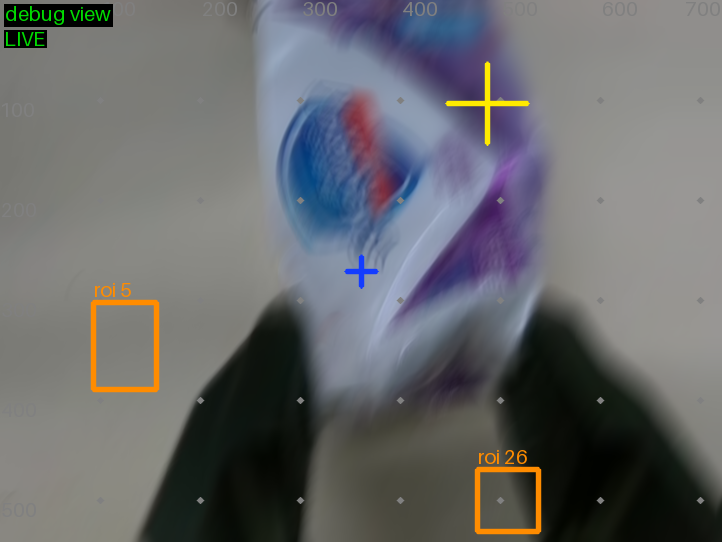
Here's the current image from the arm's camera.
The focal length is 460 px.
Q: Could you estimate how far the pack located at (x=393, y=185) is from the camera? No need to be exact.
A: ~91 millimetres
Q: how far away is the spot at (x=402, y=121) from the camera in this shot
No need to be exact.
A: ~99 millimetres
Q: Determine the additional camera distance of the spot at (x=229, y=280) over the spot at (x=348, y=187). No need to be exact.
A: ~27 millimetres
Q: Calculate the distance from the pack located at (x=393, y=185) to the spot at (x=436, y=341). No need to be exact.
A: ~33 millimetres
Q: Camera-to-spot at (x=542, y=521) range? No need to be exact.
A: ~71 millimetres
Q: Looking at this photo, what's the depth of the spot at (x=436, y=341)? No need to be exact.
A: ~77 millimetres
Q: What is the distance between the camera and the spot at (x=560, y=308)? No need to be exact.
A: ~83 millimetres
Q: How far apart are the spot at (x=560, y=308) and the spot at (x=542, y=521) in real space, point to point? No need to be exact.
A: ~36 millimetres
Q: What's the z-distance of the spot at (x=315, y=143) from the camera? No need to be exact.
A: ~95 millimetres
